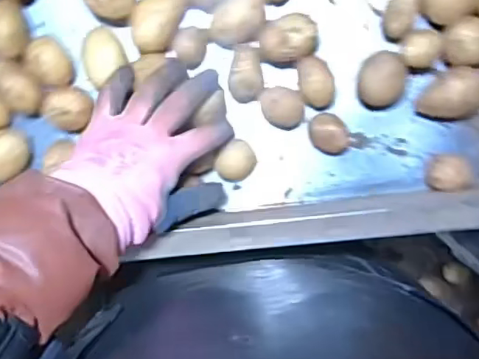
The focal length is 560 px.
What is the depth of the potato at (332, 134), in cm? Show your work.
Edges: (329, 113), (329, 155)
Actual size ≈ 3.9 cm
Size in the image = 155 − 113 = 42 px
Distance = focal length × actual size / size in the image = 560 × 3.9 / 42 = 52.0 cm
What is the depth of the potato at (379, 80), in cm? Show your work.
Edges: (383, 51), (383, 109)
Actual size ≈ 5.3 cm
Size in the image = 109 − 51 = 58 px
Distance = focal length × actual size / size in the image = 560 × 5.3 / 58 = 51.2 cm
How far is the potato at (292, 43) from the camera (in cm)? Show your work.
Edges: (258, 40), (318, 40)
Actual size ≈ 5.3 cm
Size in the image = 318 − 258 = 60 px
Distance = focal length × actual size / size in the image = 560 × 5.3 / 60 = 49.5 cm
